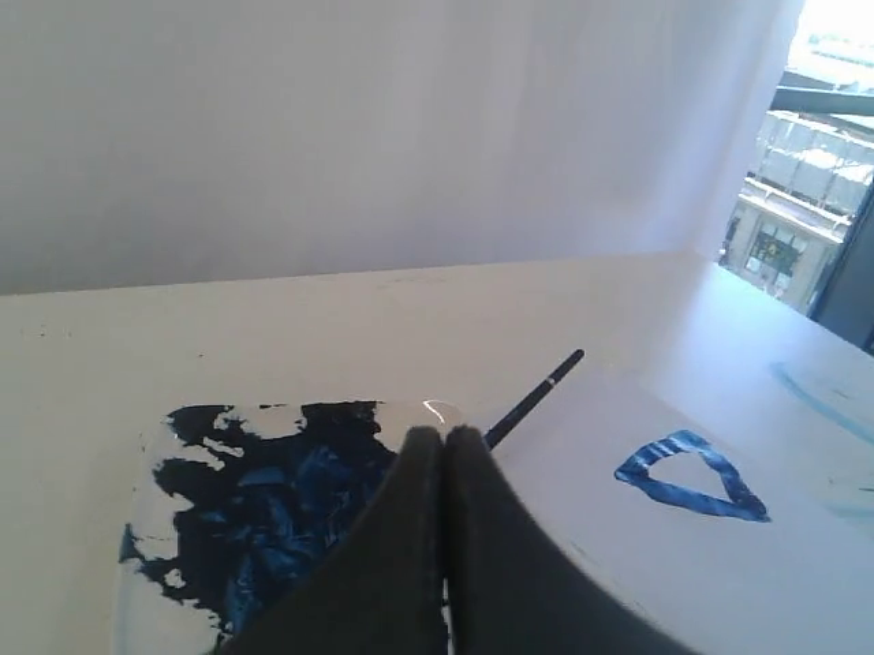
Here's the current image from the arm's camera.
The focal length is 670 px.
Depth estimate for the plate located at (247, 491), please. Roughly is fine.
44cm
How should I move — left/right, up/down — so the gripper aims at the plate located at (247, 491)? Roughly is fine.
12cm to the left, 20cm down
